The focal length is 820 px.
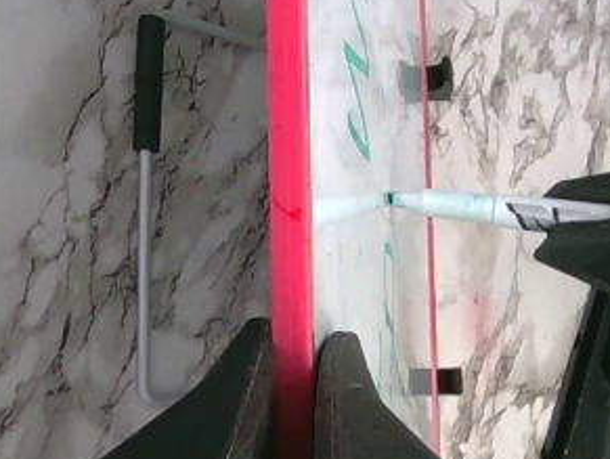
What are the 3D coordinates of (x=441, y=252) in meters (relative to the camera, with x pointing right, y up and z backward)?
(0.074, -0.013, -0.444)

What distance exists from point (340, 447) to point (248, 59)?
28.8cm

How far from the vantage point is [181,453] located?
88 mm

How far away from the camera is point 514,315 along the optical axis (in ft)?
1.610

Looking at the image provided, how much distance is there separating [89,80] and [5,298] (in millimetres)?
85

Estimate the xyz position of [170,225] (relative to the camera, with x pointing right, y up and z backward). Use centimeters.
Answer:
(-5.2, 0.2, -32.2)

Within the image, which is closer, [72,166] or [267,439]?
[267,439]

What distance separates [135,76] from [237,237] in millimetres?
78

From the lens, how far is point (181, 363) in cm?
31.9

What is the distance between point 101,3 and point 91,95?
0.036 metres

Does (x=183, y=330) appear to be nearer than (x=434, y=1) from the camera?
Yes

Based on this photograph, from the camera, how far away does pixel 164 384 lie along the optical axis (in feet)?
1.027

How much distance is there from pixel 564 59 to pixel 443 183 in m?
0.180

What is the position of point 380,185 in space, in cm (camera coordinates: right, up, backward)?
(2.0, 1.2, -22.2)

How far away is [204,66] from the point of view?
13.46 inches

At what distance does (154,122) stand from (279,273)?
0.204 m

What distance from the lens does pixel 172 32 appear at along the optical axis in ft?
1.089

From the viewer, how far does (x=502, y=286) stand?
0.484 metres

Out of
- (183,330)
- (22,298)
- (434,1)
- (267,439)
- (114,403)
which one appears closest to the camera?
(267,439)

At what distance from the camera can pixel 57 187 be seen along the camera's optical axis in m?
0.290

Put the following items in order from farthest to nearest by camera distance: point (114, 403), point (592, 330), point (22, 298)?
1. point (592, 330)
2. point (114, 403)
3. point (22, 298)

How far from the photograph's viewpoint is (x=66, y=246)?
291mm

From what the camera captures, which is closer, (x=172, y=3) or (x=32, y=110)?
(x=32, y=110)
